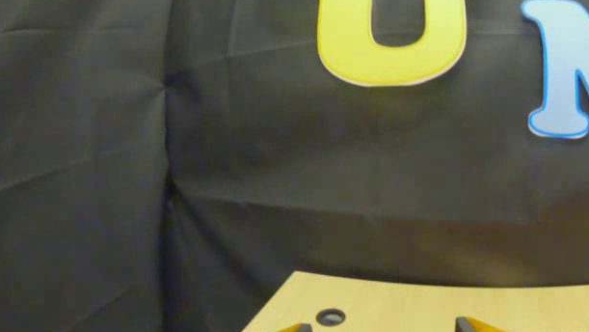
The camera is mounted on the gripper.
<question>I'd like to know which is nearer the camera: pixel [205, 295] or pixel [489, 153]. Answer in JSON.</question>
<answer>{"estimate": "pixel [489, 153]"}</answer>
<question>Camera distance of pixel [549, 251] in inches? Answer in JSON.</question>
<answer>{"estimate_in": 17.4}</answer>
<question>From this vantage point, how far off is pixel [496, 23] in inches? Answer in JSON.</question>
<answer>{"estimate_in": 18.2}</answer>
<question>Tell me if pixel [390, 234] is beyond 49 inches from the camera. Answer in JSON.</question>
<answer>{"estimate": false}</answer>
